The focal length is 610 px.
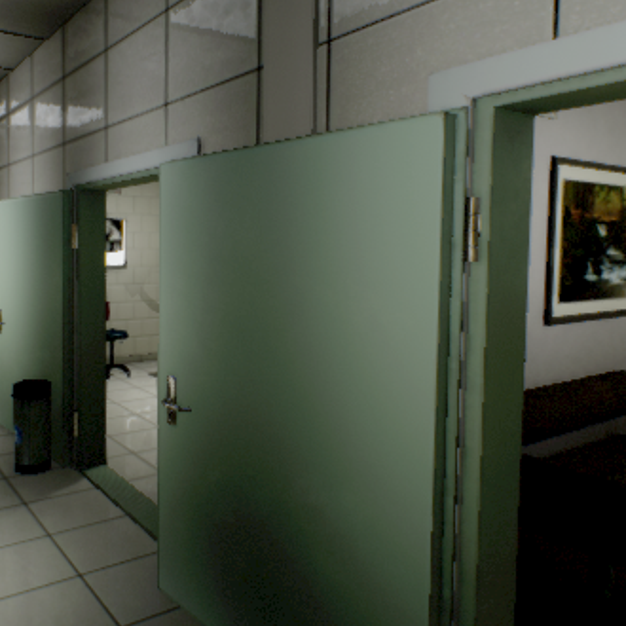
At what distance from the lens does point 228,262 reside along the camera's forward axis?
2392 mm

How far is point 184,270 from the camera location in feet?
8.51

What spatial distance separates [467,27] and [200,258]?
51.5 inches

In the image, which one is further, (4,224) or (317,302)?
(4,224)

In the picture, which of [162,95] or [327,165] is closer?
[327,165]

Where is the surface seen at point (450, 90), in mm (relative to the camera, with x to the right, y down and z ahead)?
(381, -642, 1795)

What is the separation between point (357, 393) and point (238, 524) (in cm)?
87

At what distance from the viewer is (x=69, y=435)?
429cm

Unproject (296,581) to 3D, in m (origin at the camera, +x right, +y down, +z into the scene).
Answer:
(-0.07, 0.96, 2.25)

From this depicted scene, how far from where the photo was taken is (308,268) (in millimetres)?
2106

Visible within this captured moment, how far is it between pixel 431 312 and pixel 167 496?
166 centimetres

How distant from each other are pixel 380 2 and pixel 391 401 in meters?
1.28

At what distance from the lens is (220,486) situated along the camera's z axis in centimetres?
252

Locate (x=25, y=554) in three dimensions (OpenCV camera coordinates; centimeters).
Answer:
(-155, 131, 314)

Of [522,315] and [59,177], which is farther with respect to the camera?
[59,177]

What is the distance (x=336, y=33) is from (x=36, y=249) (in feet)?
10.5

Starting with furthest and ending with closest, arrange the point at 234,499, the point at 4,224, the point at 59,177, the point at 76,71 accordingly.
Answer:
the point at 4,224 > the point at 59,177 > the point at 76,71 > the point at 234,499

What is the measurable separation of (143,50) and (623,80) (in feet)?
8.49

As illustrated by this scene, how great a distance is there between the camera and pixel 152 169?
3.22 m

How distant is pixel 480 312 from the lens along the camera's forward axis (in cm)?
180

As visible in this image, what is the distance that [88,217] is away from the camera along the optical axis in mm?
4130

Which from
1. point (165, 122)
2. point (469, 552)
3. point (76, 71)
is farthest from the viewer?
point (76, 71)

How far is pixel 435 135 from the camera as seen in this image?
1.75m
